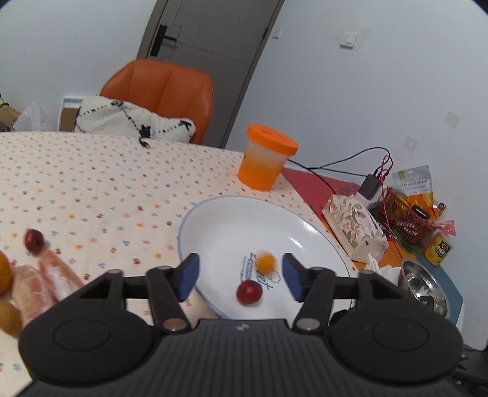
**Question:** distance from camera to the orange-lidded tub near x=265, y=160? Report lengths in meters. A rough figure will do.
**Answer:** 0.40

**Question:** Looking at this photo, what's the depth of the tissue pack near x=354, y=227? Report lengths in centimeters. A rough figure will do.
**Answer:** 35

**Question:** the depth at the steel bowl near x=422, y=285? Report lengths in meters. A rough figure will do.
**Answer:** 0.31

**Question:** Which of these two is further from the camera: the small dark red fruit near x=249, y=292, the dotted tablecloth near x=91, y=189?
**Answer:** dotted tablecloth

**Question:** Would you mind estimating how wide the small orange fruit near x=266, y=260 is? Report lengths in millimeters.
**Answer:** 24

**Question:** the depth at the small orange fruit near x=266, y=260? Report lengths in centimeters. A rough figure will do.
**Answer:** 25

